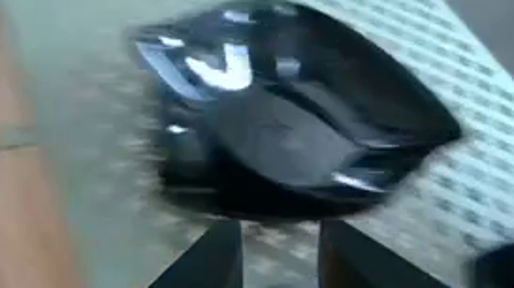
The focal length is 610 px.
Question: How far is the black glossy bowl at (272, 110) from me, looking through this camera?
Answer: Around 19.9 centimeters

